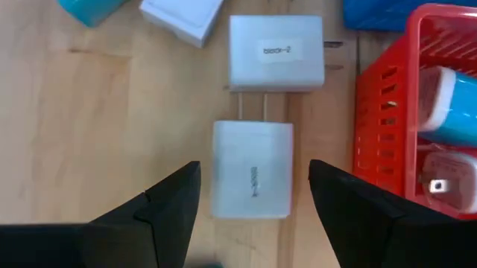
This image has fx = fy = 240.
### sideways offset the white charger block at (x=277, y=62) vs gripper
0.9 centimeters right.

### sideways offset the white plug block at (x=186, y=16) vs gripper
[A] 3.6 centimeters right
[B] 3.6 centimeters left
B

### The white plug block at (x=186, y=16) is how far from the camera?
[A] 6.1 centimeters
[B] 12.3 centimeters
B

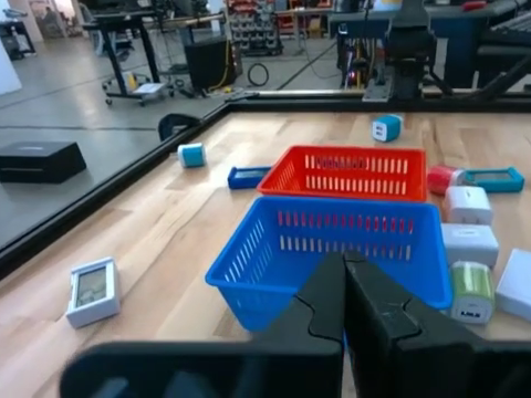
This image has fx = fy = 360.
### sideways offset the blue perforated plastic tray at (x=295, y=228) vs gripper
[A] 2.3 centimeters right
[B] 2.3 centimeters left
B

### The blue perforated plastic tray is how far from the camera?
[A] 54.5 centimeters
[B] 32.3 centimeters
B

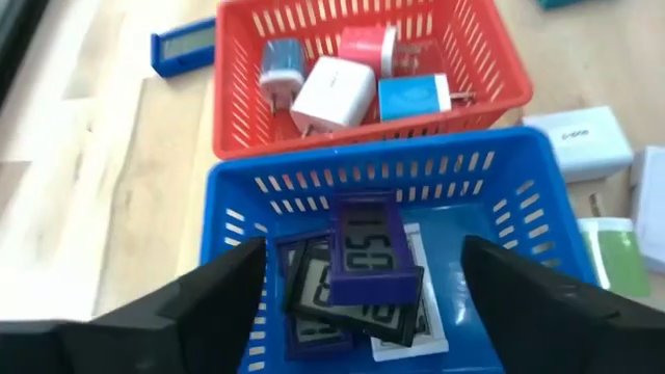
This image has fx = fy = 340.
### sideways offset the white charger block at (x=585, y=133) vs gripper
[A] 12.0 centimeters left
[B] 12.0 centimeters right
B

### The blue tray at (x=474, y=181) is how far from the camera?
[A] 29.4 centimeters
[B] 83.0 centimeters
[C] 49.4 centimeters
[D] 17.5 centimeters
D

